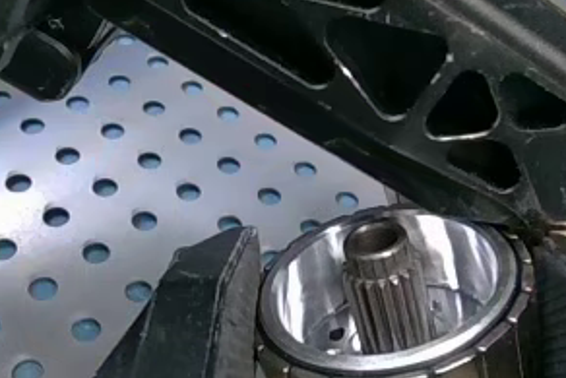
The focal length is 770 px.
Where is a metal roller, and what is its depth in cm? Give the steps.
Pixel: (396, 322)
Opposite edges: (263, 368), (532, 345)
Apparent size = √((532 - 263)² + (368 - 345)²) = 270 px
Physical size ≈ 3.0 cm
Distance from the camera = focal length · physical size / apparent size = 770 · 3.0 / 270 = 8.6 cm
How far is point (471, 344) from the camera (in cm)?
8.0
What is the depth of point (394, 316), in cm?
8.6
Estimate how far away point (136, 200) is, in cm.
19.0
